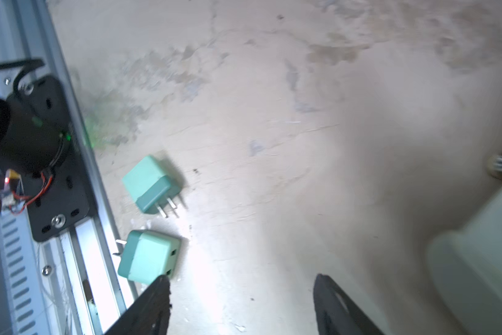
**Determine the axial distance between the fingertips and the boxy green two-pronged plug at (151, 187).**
0.117 metres

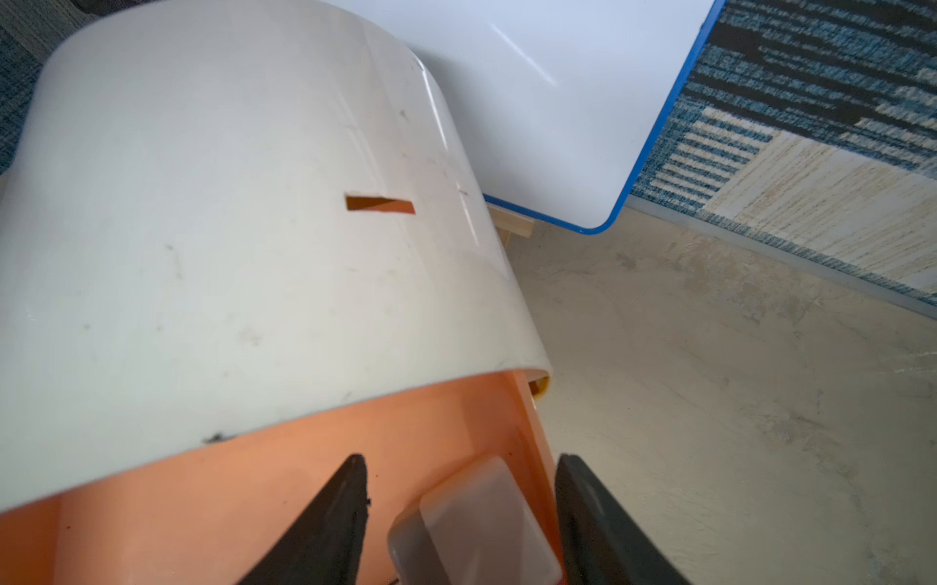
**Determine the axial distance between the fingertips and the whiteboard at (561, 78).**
0.213 metres

